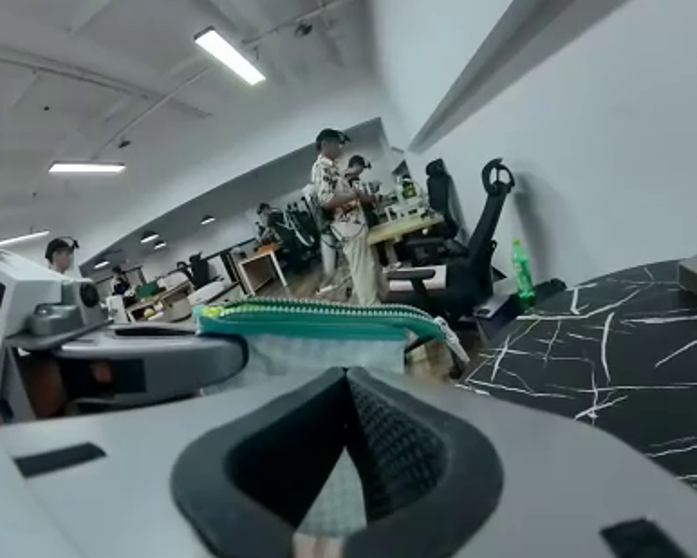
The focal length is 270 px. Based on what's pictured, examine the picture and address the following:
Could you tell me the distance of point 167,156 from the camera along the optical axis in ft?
12.765

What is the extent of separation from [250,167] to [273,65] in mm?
1580

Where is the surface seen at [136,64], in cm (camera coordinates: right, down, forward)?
(-235.5, -225.0, 194.0)

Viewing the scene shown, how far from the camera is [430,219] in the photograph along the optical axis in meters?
1.942

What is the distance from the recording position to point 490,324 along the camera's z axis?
0.937m

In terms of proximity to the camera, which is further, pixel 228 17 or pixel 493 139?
pixel 228 17

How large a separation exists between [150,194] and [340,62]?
157.79 inches

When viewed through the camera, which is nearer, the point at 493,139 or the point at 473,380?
the point at 473,380

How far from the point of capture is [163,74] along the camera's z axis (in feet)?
7.700

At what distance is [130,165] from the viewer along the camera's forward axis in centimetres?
392.9

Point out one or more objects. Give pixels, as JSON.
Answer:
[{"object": "green zipper", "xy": [307, 316]}]

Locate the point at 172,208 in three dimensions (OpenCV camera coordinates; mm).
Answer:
(-3173, -1185, 4270)

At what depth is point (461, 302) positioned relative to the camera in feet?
4.469

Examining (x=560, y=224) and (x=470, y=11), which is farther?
(x=560, y=224)

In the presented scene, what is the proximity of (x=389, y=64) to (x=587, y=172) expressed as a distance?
243.1 cm

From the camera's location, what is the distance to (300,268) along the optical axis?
523.0 cm

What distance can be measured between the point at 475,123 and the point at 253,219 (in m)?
4.376

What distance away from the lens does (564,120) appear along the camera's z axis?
707mm
